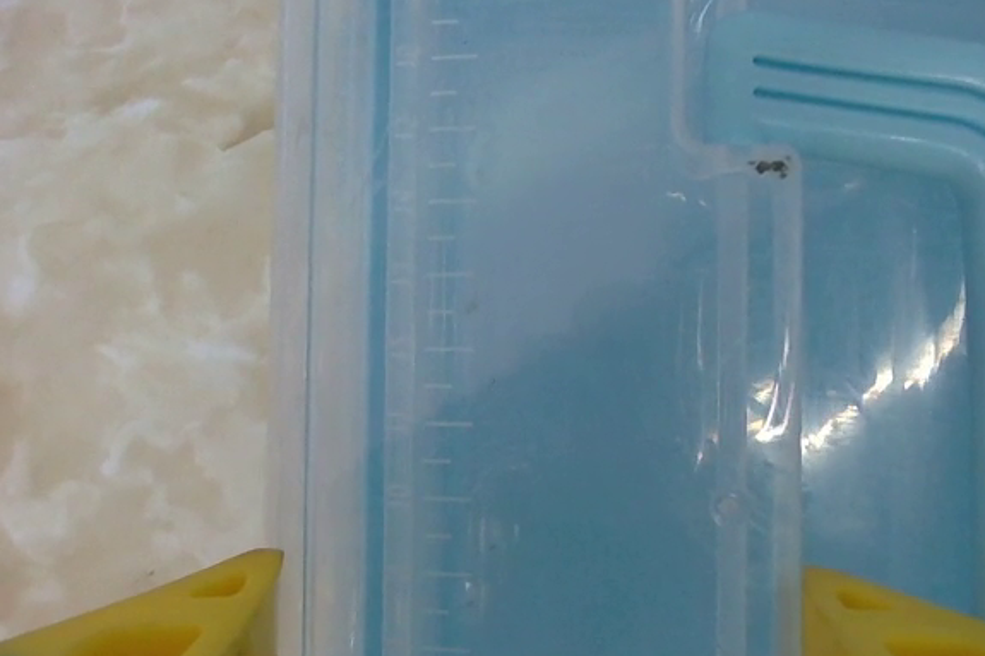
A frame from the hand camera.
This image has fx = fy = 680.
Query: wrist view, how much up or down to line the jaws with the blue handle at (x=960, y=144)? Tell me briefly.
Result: Roughly 0.037 m up.
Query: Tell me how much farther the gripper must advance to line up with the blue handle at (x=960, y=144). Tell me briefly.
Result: Around 0.165 m to go.
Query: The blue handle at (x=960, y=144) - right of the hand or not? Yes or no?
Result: Yes.
